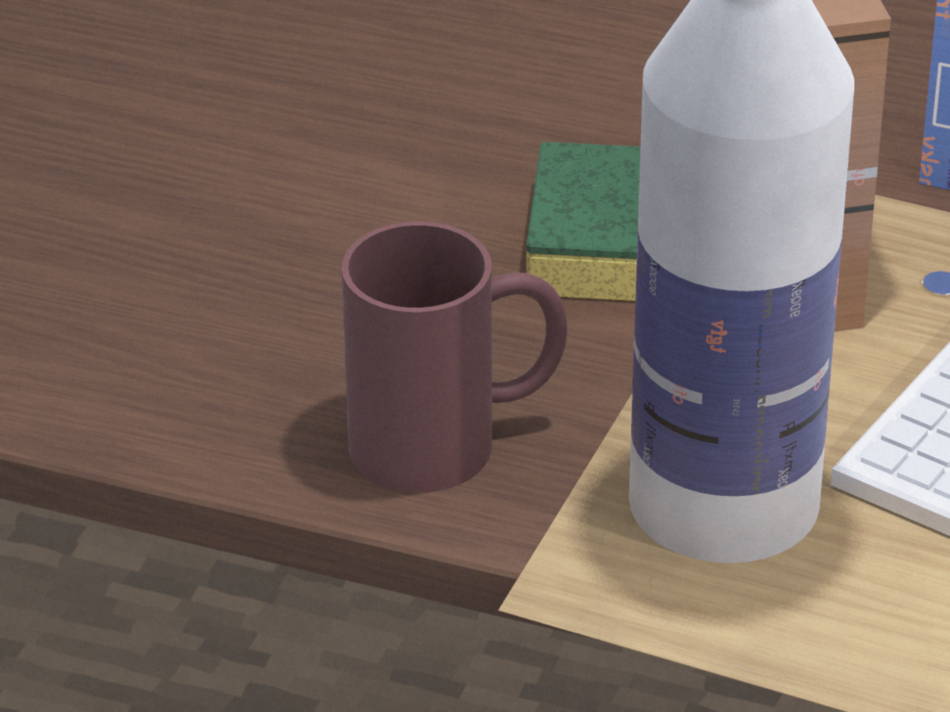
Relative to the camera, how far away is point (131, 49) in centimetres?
179.3

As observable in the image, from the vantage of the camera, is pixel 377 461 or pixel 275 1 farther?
pixel 275 1

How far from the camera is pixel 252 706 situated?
2.65 m

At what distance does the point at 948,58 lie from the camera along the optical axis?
64.44 inches

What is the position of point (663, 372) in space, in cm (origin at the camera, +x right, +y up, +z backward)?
(8.2, -0.7, -141.1)

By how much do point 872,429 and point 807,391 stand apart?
0.351ft

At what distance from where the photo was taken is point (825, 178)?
4.411 feet

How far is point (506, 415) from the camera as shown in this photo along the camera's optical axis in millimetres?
1544

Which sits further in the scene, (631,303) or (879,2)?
(631,303)

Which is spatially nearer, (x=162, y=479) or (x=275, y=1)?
(x=162, y=479)

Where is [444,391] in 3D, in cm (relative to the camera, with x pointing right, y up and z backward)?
(-1.4, -1.6, -146.6)

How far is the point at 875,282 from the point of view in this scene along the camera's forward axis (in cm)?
162.4

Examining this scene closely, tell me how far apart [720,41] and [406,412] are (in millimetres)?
256

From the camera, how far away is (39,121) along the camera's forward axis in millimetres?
1738

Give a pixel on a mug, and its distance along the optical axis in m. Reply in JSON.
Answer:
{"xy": [430, 353], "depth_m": 1.450}

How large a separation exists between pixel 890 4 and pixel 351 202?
352 millimetres

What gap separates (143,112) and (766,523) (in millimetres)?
473

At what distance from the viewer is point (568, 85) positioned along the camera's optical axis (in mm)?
1763
